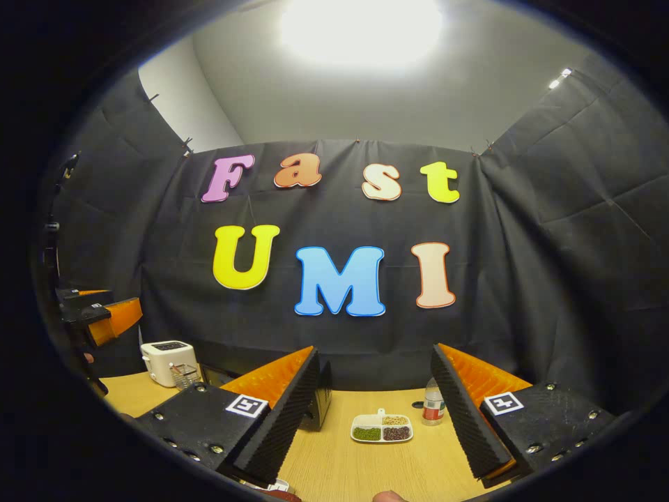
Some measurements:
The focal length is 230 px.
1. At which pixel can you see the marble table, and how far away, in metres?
marble table not visible
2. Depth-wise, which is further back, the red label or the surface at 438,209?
surface at 438,209
